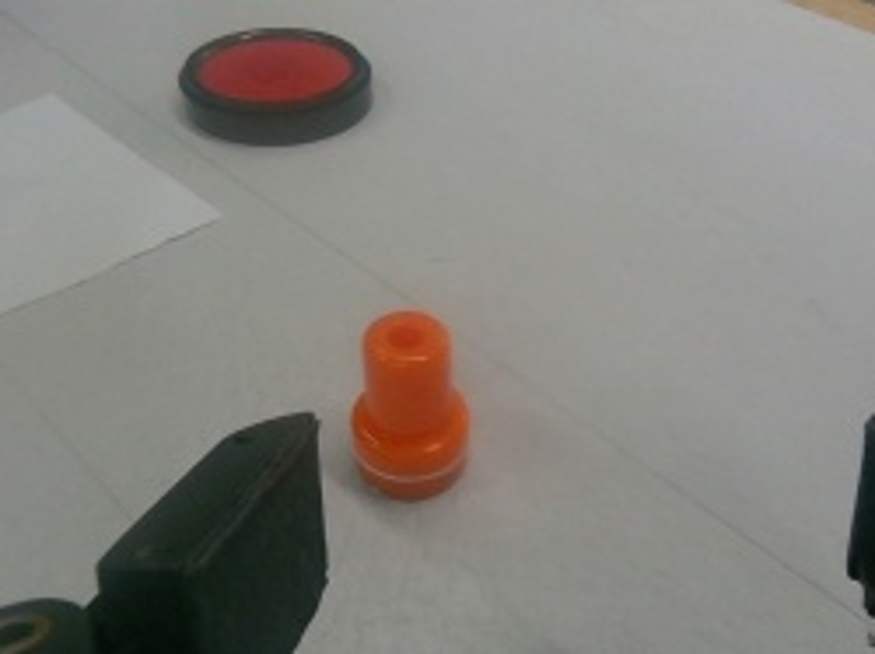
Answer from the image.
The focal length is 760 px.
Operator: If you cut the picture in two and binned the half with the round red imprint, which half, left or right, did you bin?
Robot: Left
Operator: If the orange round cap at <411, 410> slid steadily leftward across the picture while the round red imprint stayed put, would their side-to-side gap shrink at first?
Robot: Yes
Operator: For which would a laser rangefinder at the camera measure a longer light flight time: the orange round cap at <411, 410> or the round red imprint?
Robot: The round red imprint
